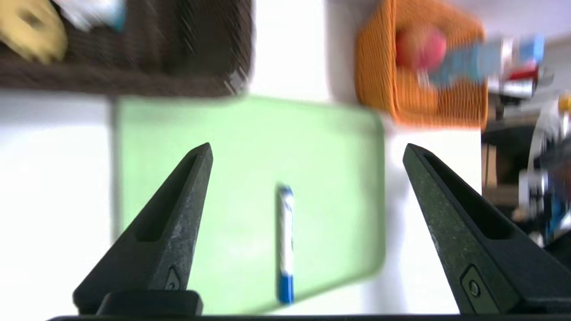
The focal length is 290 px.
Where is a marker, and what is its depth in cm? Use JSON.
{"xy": [286, 195], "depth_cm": 36.0}
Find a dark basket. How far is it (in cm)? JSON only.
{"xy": [179, 52], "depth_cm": 29.3}
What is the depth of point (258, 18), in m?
0.360
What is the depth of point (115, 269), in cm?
6.5
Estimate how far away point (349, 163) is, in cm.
44.4
